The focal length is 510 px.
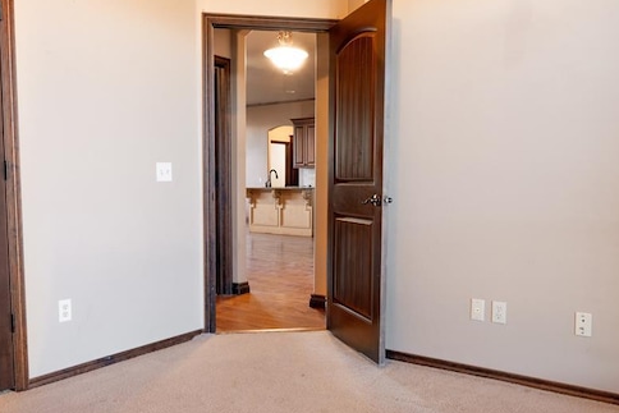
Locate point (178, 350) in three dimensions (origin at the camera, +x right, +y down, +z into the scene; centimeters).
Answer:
(-81, 89, 311)

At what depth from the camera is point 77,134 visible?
2.67 meters

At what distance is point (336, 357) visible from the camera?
303cm

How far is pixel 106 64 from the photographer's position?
9.26 ft

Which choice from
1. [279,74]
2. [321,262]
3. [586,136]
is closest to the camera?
[586,136]

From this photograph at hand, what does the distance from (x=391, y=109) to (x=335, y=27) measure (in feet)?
2.53

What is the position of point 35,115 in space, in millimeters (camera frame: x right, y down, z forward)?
(-1335, -441, 2485)

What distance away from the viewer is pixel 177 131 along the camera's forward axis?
3.25 m

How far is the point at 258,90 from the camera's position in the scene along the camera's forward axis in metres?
10.1

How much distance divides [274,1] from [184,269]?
189 centimetres

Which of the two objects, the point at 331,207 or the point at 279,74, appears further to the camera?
the point at 279,74

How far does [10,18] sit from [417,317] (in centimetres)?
258

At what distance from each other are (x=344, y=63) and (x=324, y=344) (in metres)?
1.79

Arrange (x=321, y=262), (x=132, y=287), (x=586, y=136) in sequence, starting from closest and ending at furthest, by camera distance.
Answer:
1. (x=586, y=136)
2. (x=132, y=287)
3. (x=321, y=262)

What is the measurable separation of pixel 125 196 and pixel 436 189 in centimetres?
176

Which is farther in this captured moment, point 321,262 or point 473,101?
point 321,262

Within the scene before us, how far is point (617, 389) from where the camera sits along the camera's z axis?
2430 mm

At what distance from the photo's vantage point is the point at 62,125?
260 cm

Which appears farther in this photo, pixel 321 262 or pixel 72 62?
pixel 321 262

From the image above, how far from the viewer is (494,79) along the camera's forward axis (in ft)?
8.91

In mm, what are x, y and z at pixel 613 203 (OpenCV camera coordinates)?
(1400, -10, 2425)

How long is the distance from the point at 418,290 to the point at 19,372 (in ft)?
6.98

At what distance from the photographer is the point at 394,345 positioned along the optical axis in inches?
119
